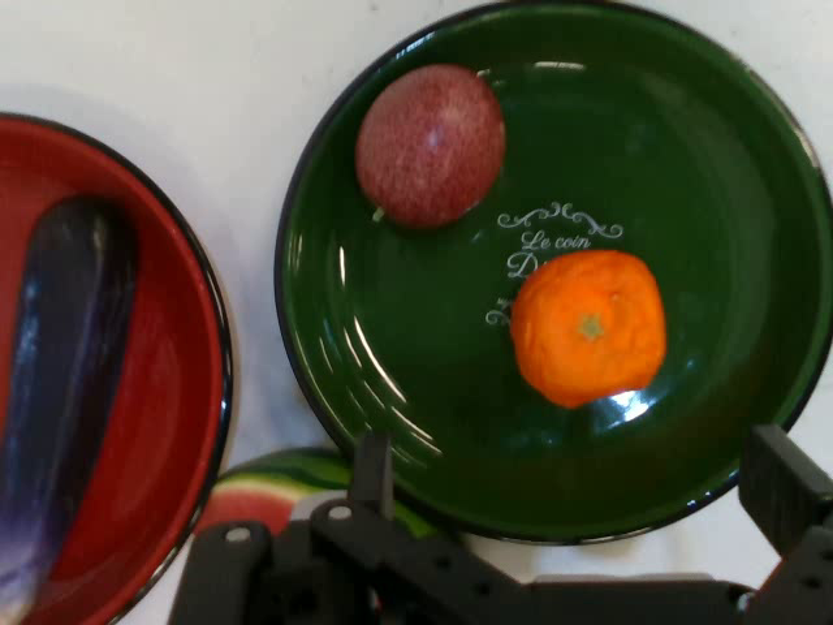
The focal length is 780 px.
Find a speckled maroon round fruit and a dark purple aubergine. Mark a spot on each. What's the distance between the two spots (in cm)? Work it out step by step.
Speckled maroon round fruit: at (432, 145), depth ≈ 29.6 cm
Dark purple aubergine: at (67, 365), depth ≈ 32.5 cm
Difference in the image plane ≈ 17.1 cm
Depth difference = 32.5 − 29.6 = 2.9 cm
Straight-line distance = √(difference in the image plane² + depth difference²) = √(17.1² + 2.9²) = 17.3 cm
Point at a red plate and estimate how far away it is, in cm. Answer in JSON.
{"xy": [169, 430], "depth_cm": 35.4}
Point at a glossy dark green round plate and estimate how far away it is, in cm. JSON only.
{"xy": [392, 379], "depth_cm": 34.7}
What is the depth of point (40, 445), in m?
0.322
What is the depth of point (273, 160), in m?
0.369
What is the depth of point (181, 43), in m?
0.382
